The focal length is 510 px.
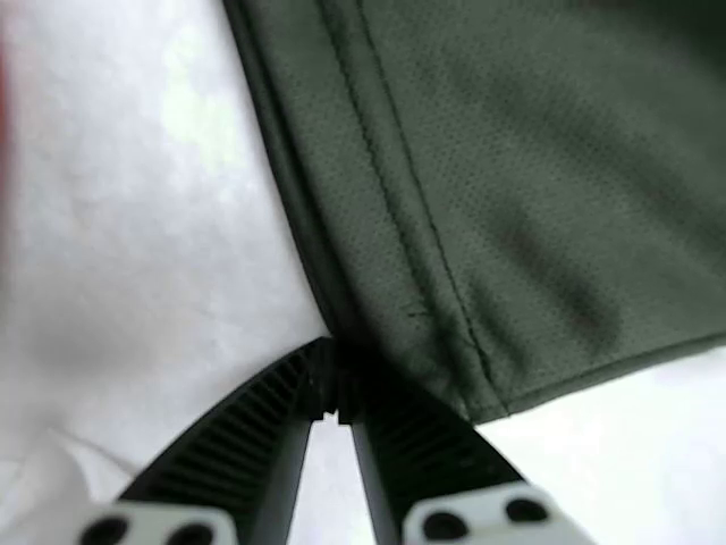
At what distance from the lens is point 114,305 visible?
121 mm

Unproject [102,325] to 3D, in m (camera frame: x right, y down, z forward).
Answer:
(-0.060, 0.012, 0.119)

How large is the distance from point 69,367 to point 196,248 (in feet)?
0.151

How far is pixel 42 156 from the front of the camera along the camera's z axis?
0.110m

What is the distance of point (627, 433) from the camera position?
129 millimetres

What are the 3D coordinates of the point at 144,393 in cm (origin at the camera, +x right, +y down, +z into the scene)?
(-5.4, 3.0, 12.8)

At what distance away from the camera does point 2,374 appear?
12.4cm

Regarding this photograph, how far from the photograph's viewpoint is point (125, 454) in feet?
0.429

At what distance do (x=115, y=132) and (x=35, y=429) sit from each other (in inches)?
3.05

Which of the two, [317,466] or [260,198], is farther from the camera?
[317,466]

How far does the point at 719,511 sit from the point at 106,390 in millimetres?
160

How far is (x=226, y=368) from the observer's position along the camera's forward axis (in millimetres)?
125

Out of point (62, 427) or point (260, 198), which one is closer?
point (260, 198)

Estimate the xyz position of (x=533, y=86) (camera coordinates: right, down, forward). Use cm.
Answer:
(3.4, -3.7, 10.3)

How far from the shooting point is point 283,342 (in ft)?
0.401

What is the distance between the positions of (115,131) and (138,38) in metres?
0.020

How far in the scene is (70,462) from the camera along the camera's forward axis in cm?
13.3

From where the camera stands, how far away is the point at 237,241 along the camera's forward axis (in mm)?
115

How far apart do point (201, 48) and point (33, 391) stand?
9.2cm

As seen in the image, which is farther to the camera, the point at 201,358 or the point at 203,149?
the point at 201,358
